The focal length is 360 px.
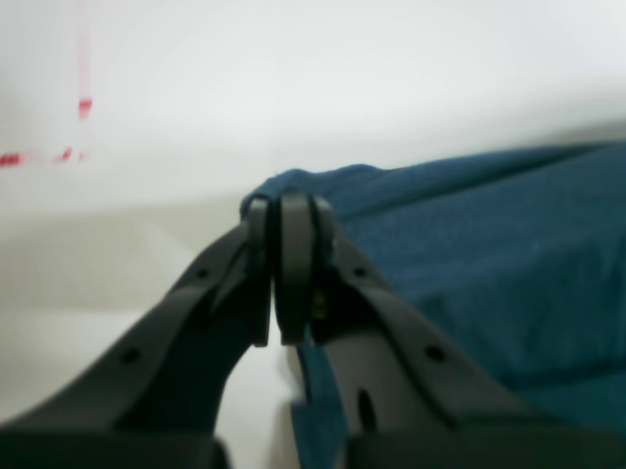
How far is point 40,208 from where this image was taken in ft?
0.79

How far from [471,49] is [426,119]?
56mm

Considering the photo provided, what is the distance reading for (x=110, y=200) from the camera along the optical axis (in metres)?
0.24

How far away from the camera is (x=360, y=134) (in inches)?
9.38

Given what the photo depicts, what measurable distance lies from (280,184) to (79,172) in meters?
0.15

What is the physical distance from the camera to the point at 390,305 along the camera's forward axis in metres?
0.08

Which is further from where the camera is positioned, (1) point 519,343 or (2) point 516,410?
(1) point 519,343

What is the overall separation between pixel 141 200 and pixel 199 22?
137mm

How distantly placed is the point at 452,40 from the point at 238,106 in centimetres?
15.0

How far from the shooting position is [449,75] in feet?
0.79

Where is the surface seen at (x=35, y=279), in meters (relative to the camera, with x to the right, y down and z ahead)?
(-0.195, 0.031, 0.233)

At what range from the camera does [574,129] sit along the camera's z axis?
233 millimetres

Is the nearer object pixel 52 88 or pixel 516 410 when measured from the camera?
pixel 516 410

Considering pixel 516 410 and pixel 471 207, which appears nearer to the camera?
pixel 516 410

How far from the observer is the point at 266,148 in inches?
9.44

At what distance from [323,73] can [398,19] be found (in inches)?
2.46

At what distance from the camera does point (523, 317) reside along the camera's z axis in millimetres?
218

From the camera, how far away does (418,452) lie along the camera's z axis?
0.04 meters

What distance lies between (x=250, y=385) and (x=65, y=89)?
251 mm

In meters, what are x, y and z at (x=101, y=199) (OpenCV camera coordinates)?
(-0.150, -0.025, 0.240)

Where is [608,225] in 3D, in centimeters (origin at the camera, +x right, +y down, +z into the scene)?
(17.2, -0.5, 21.9)
